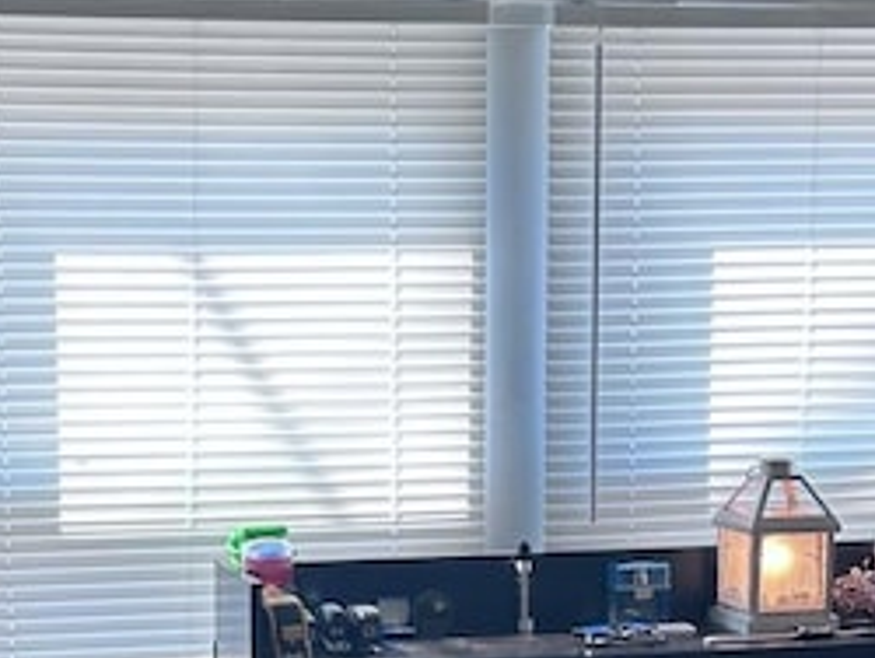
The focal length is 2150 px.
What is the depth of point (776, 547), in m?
2.87
